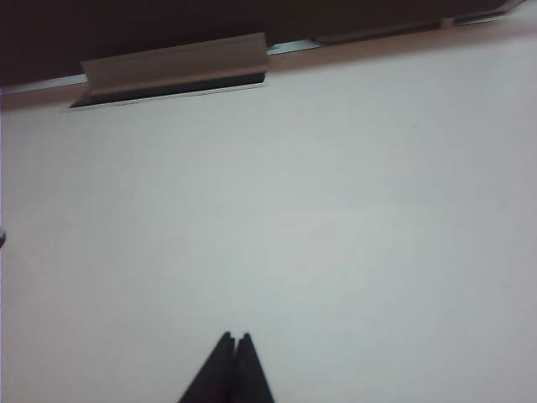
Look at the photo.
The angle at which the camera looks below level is 37°.
